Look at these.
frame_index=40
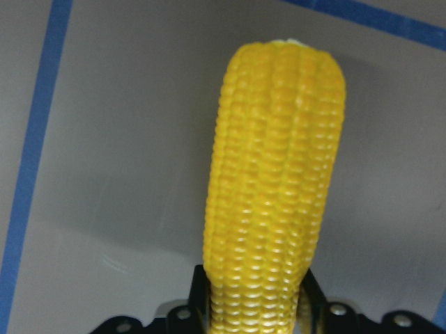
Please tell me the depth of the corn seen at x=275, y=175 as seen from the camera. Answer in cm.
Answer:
Somewhere near 11.7 cm.
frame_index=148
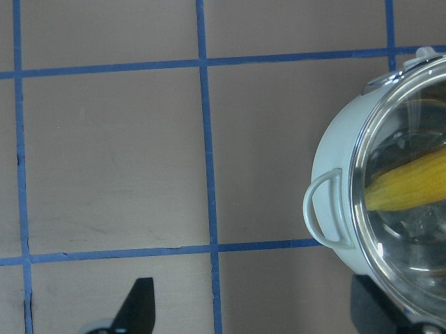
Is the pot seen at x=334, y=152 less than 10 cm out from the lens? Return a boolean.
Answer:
false
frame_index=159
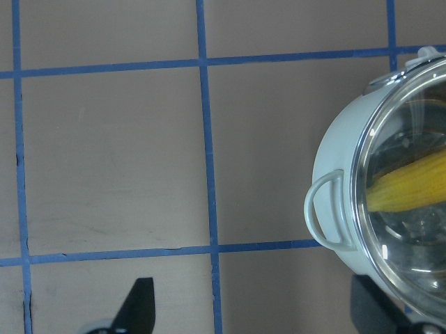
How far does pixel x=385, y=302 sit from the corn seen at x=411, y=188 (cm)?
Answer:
I'd say 23.8 cm.
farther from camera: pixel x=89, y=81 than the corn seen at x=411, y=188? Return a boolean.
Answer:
true
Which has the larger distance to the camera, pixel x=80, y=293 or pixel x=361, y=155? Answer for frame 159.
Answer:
That would be pixel x=80, y=293.
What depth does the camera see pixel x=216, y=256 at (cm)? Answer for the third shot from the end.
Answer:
Somewhere near 12.9 cm.
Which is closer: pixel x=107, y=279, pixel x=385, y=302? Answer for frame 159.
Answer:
That would be pixel x=385, y=302.
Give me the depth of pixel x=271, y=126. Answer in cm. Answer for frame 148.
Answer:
Approximately 41.2 cm.
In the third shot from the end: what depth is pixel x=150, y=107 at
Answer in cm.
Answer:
It's 16.4 cm away.
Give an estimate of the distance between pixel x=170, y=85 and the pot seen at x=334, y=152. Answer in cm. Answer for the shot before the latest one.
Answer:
Estimated: 22.2 cm.
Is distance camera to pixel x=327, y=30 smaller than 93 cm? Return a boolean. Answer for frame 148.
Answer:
true
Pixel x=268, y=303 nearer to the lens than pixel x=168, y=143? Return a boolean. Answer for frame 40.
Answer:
true
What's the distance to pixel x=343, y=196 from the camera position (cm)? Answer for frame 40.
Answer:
Maybe 16.9 cm.
